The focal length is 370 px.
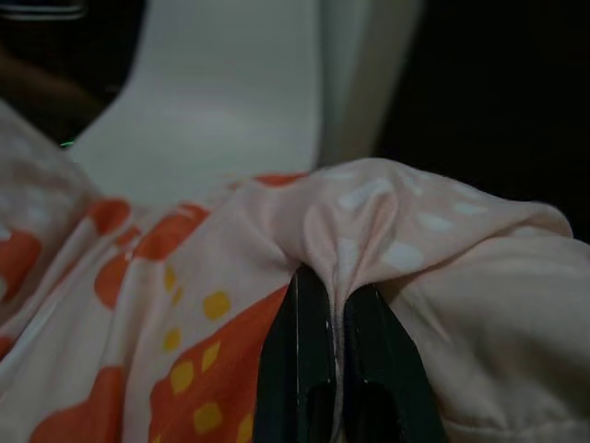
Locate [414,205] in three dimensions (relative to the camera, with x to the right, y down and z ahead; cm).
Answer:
(3.7, -0.3, 11.6)

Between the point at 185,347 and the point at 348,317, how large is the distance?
6.4cm

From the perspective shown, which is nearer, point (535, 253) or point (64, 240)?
point (535, 253)

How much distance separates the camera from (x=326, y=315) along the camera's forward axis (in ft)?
0.268

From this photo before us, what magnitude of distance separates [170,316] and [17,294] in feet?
0.316

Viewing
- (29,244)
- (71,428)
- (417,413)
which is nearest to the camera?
(417,413)

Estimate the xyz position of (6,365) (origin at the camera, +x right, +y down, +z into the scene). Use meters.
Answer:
(-0.119, 0.061, 0.151)

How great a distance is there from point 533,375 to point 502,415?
11 mm

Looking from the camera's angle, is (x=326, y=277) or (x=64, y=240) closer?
(x=326, y=277)

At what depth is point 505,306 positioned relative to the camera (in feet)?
0.288

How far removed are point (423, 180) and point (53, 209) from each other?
0.665 ft

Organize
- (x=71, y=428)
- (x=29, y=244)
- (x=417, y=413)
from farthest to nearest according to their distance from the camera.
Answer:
(x=29, y=244), (x=71, y=428), (x=417, y=413)

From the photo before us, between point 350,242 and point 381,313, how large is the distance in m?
0.021

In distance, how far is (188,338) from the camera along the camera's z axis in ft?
0.400

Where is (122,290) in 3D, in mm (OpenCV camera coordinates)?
(-73, 31, 154)

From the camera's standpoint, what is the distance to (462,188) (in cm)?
13.2

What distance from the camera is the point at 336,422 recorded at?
0.235 feet

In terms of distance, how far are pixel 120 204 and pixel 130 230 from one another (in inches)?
1.43

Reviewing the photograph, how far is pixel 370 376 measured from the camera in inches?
2.74

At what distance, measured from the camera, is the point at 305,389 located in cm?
6.8

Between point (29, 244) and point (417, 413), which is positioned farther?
point (29, 244)

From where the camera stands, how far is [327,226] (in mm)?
101

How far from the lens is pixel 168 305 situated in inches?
5.53
